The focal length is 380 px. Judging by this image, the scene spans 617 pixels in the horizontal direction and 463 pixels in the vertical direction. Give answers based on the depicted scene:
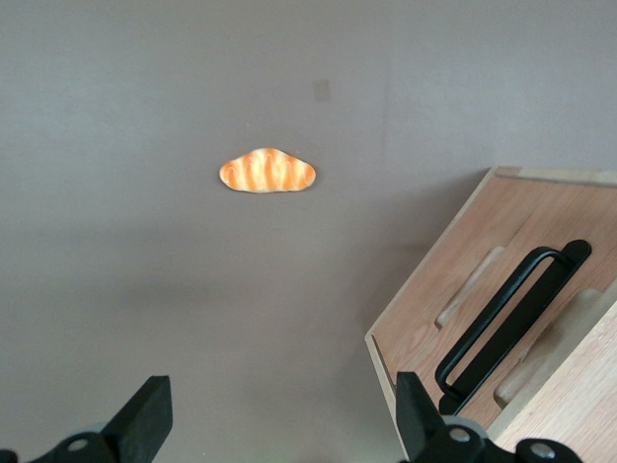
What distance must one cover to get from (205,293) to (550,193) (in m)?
0.48

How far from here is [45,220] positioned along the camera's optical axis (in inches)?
22.53

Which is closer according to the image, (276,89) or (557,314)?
(557,314)

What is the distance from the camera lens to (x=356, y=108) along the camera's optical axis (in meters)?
0.56

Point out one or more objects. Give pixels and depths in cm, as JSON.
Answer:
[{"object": "small striped bread roll", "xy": [268, 173], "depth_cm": 53.6}, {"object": "handle", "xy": [504, 323], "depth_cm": 35.6}]

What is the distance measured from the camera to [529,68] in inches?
21.79

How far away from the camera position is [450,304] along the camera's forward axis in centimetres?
46.2

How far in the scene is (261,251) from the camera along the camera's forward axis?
0.59 m

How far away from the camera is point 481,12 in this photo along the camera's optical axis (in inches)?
21.19

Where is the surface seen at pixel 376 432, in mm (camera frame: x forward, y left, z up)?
(657, -119, -352)

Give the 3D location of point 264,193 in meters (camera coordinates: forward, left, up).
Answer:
(0.573, 0.066, 0.056)

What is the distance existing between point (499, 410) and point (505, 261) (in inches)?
6.61

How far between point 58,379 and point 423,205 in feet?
2.13

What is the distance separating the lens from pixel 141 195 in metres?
0.57

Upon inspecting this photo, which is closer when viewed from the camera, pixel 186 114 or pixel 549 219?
pixel 549 219

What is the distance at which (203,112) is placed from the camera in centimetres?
55.1

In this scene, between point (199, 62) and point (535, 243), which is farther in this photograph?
point (199, 62)

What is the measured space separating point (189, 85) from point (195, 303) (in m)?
0.33
